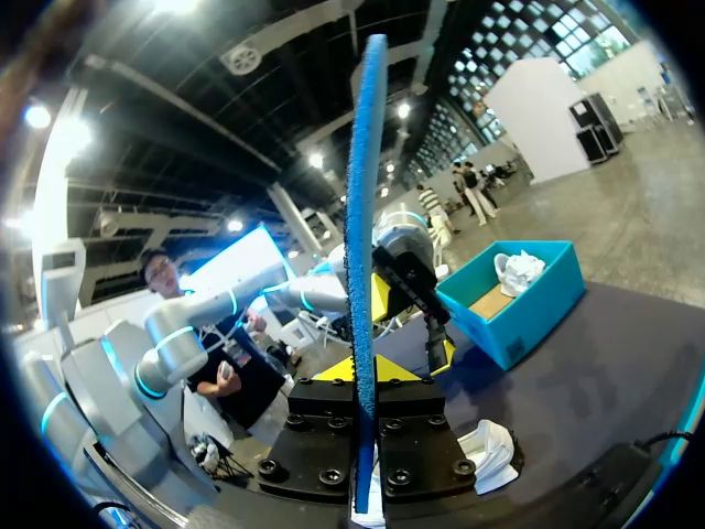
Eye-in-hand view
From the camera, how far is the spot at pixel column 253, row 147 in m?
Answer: The spot at pixel column 253, row 147 has a depth from the camera of 4.8m.
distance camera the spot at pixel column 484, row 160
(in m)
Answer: The distance between the lens and the spot at pixel column 484, row 160 is 5.9m.
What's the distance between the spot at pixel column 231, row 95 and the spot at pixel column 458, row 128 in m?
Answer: The distance separating the spot at pixel column 231, row 95 and the spot at pixel column 458, row 128 is roughly 6.4m.
